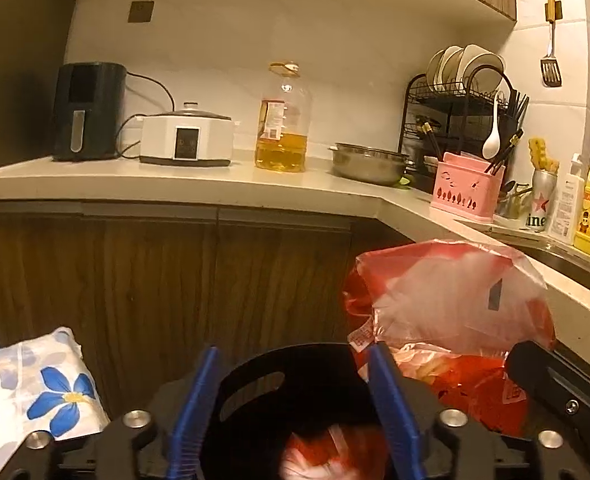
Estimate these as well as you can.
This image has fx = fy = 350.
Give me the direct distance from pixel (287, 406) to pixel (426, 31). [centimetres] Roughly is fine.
146
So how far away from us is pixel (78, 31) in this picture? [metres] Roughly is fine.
0.91
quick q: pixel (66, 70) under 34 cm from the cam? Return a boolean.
false
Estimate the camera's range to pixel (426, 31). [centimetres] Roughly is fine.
118
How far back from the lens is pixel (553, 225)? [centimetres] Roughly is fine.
74
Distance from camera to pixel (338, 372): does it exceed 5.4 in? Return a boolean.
true
